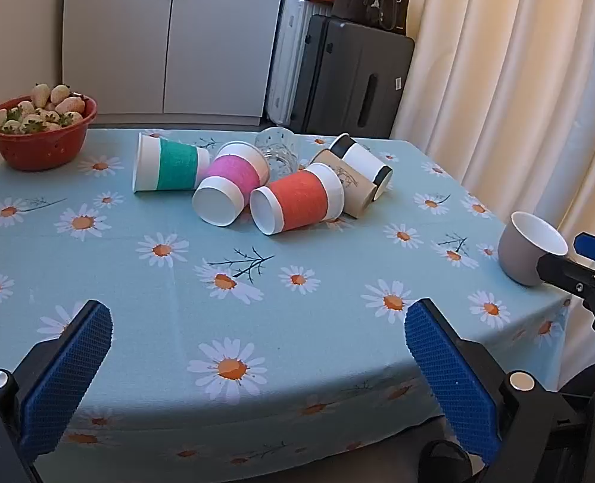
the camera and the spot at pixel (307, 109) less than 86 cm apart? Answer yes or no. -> No
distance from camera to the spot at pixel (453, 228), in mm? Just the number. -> 523
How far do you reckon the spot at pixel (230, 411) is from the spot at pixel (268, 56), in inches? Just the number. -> 67.1
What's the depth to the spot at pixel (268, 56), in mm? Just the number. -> 1617
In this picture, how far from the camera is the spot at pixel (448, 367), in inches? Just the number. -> 3.5
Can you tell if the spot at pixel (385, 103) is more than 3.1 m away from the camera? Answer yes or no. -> No
